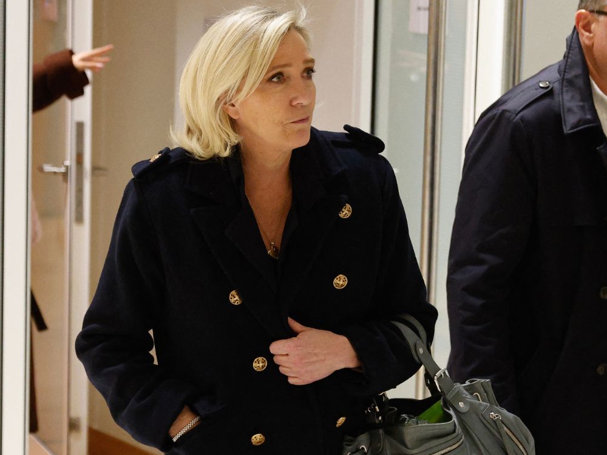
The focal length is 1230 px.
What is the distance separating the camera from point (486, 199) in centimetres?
239

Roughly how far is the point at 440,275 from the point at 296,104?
75.6 inches

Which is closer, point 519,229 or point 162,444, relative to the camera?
point 162,444

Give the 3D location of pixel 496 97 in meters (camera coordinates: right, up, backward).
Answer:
(0.57, 0.38, -3.61)

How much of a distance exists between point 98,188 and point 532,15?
2.07 m

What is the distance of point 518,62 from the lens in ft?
11.7

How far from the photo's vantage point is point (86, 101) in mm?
4439

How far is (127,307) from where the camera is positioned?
183cm

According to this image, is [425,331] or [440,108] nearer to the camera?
[425,331]

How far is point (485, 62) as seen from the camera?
3.58 meters

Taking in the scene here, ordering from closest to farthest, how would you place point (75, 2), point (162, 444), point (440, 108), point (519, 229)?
1. point (162, 444)
2. point (519, 229)
3. point (440, 108)
4. point (75, 2)

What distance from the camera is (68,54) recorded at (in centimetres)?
417

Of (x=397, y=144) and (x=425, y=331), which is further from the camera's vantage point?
(x=397, y=144)

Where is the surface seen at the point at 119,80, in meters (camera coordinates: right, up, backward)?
(-0.72, 0.58, -4.91)

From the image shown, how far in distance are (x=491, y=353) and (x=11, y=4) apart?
1393 mm

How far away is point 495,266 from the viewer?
2342 millimetres

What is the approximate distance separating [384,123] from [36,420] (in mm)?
1886

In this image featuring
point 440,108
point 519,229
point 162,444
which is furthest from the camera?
point 440,108

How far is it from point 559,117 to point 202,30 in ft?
7.84

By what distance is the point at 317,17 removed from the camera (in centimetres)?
402

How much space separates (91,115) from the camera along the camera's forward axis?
4589 mm

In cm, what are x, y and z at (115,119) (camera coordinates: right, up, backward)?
(-74, 43, -492)

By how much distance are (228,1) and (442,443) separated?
114 inches
